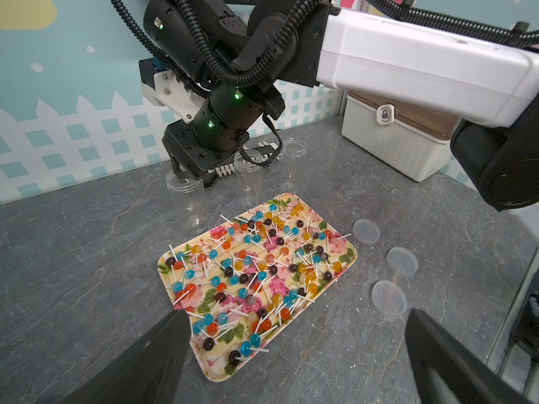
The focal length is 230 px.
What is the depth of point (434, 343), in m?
0.072
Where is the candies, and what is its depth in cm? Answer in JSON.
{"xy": [248, 275], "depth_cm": 37.0}
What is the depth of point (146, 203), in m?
0.473
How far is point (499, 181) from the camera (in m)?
0.210
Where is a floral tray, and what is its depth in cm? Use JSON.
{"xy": [213, 376], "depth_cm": 27.2}
